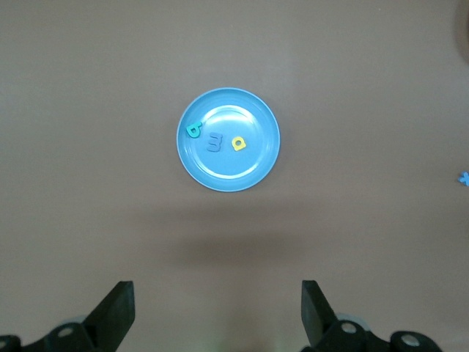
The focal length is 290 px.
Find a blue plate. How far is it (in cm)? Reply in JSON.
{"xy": [228, 140], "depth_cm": 56.2}
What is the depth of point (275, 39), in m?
0.542
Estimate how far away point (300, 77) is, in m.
0.552
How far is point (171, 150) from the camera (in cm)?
57.1
